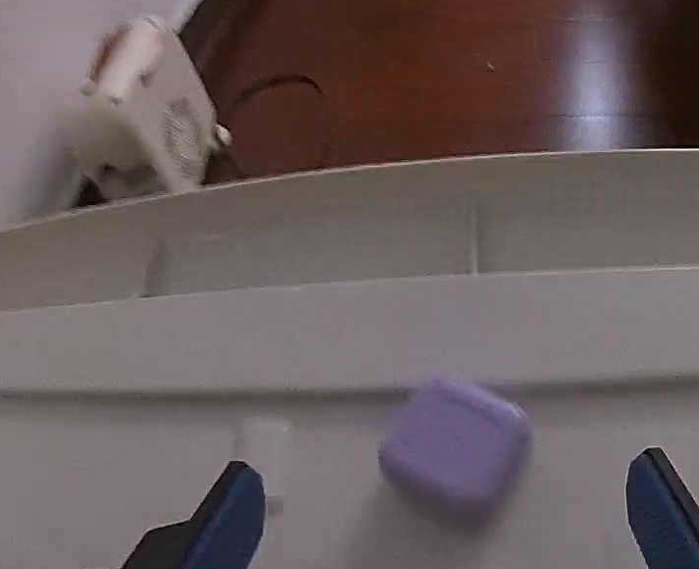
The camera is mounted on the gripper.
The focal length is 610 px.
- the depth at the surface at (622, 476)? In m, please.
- 0.138 m
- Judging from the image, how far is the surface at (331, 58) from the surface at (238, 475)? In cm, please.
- 101.0 cm
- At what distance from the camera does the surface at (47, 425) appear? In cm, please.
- 19.9 cm
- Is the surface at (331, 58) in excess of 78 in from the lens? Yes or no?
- no
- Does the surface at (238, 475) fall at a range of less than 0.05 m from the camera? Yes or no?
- no
